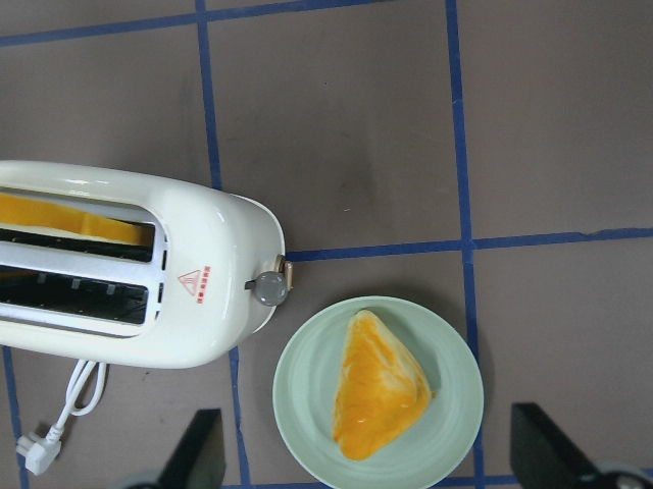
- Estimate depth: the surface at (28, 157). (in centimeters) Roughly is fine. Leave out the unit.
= 48
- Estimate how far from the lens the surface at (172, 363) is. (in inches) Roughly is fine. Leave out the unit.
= 12
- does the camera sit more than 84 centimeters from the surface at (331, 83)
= nope
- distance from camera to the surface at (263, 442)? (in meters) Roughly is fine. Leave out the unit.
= 0.49
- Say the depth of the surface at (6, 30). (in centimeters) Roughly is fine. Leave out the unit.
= 47
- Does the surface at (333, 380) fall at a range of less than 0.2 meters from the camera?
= nope
